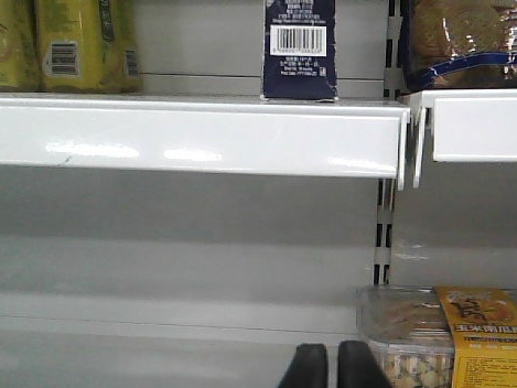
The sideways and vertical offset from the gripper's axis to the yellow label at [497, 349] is 14.9 centimetres right and 18.4 centimetres down.
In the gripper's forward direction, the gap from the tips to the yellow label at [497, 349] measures 30.6 centimetres.
